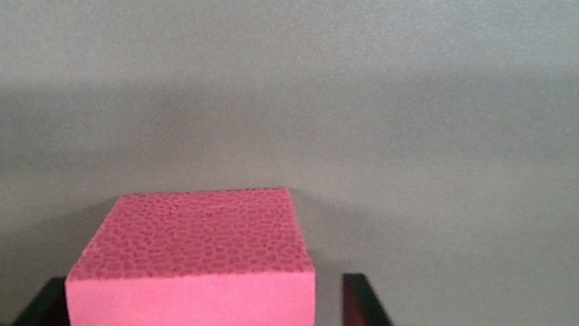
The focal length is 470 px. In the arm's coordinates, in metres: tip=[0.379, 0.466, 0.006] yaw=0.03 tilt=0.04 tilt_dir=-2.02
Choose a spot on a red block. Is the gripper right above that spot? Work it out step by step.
Red block: pixel (192, 282)
Going straight down, the gripper lands at: (209, 285)
Offset right in the image ≈ 0.001 m
Offset up in the image ≈ 0.029 m
Image right, in the arm's axes = (cos(yaw), sin(yaw)) = (cos(0.03), sin(0.03)) = (1.000, 0.030)
Image up, in the arm's axes = (-sin(yaw), cos(yaw)) = (-0.030, 1.000)
Move = offset right × image right + offset up × image up = 0.001 × (1.000, 0.030) + 0.029 × (-0.030, 1.000) = (0.000, 0.029) m
Target = tip + move = (0.379, 0.466) + (0.000, 0.029) = (0.379, 0.495) m
Length of the move = √(0.000² + 0.029²) = 0.029 m
Lined up (within 0.02 m)? 0.029 ≥ 0.02, so no
